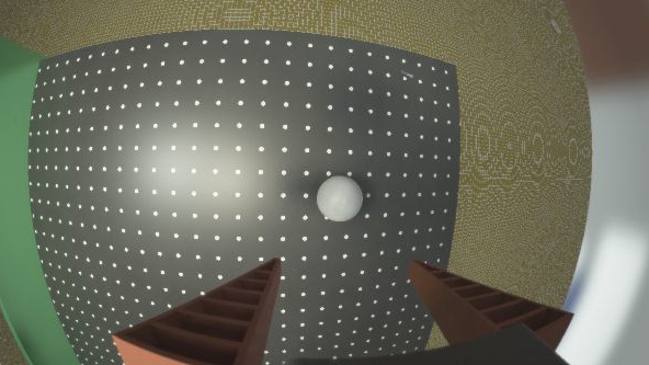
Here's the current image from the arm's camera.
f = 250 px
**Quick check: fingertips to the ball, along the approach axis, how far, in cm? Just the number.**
15.7

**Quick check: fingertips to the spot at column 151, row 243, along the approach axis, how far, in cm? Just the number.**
16.3

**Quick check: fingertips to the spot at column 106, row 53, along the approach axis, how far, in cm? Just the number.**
15.2

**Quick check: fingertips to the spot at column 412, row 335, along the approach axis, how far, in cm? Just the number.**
23.9

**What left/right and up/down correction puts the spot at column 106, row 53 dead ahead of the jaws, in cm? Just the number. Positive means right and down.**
(-33.3, -22.2)

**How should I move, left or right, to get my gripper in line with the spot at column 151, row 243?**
left

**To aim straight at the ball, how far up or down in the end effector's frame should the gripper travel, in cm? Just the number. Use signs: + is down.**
-0.8

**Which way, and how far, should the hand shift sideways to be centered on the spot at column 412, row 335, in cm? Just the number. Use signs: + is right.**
+17.9

